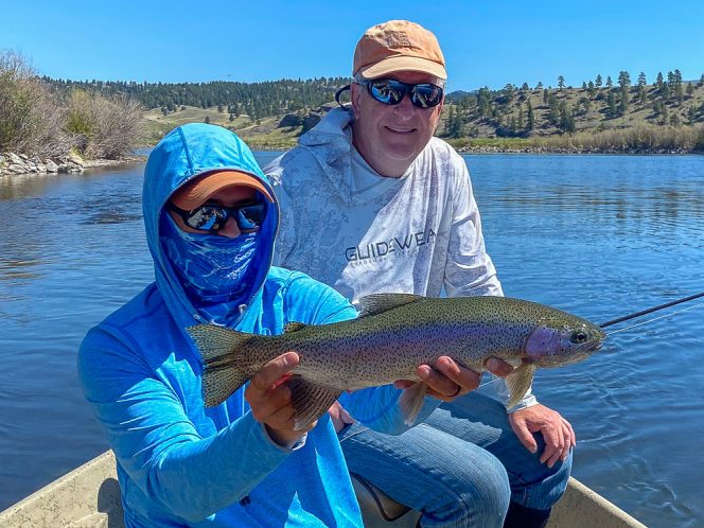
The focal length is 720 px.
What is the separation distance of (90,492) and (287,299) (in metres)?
2.21

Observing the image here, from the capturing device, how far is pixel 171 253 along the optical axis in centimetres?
301

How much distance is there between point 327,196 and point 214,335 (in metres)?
2.05

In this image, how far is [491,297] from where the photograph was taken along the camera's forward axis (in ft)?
10.1

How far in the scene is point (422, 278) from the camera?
4742mm

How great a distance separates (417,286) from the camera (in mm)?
4738

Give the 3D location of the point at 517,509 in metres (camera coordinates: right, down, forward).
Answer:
(0.94, 1.39, 4.05)

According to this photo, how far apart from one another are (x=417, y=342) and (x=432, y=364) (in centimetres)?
10

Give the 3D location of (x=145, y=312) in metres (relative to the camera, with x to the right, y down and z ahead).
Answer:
(-0.84, 0.20, 2.94)

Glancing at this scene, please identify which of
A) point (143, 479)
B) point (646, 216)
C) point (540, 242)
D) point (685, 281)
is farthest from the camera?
point (646, 216)

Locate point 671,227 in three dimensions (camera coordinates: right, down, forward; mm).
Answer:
(10111, -1157, 22680)

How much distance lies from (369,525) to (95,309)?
9396mm

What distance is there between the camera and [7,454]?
7077mm

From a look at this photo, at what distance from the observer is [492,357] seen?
9.62ft

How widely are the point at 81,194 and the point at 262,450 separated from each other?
3672 cm

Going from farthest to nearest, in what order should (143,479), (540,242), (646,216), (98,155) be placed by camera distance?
(98,155)
(646,216)
(540,242)
(143,479)

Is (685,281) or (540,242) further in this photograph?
(540,242)

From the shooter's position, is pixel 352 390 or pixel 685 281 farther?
pixel 685 281

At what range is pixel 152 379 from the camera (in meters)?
2.71

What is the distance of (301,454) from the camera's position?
295 cm

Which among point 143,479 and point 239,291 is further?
point 239,291

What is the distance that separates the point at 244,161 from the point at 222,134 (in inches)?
6.5

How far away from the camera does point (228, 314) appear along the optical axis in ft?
10.3
